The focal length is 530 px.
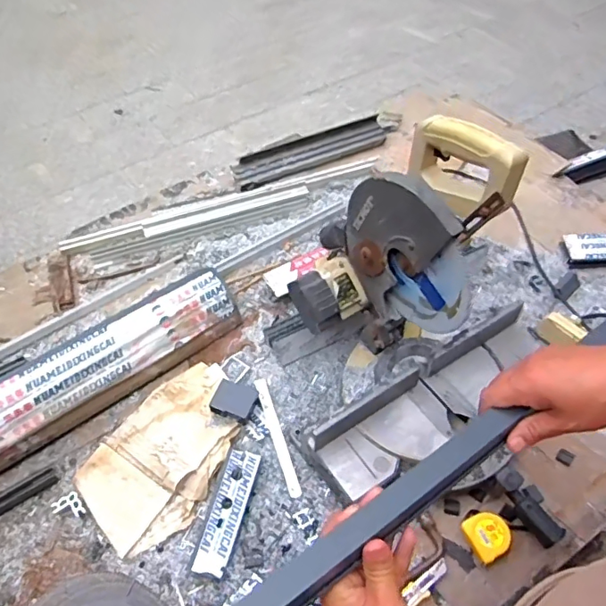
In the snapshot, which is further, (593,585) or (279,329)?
(279,329)

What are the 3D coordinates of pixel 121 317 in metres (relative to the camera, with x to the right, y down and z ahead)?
(-0.350, 0.028, 1.012)

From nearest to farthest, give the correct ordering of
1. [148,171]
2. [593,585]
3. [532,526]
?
[593,585] → [532,526] → [148,171]

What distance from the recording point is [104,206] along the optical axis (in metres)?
2.381

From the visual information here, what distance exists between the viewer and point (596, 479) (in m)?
0.925

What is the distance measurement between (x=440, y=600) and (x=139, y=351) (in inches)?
26.47

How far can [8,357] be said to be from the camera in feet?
3.516

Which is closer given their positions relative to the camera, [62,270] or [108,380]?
[108,380]

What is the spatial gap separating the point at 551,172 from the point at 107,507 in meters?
1.306

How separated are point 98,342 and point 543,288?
3.064 feet

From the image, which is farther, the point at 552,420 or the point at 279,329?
the point at 279,329

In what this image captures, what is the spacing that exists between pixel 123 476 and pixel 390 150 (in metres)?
1.051

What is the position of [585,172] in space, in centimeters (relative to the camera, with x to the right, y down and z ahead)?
(129.9, -59.5, 248.1)

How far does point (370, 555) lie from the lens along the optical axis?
17.06 inches

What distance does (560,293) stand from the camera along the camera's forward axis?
45.73 inches

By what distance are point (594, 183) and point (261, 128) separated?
1.624 metres

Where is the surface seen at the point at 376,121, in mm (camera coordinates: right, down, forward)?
(197, -487, 1460)

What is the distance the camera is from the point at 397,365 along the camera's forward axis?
97.8 cm

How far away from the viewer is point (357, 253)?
2.915 feet

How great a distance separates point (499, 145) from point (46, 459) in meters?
0.911

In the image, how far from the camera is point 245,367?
105.5 centimetres

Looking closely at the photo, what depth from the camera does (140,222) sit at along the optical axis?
1.283m

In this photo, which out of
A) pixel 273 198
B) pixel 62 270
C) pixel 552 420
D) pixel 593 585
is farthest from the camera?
pixel 273 198
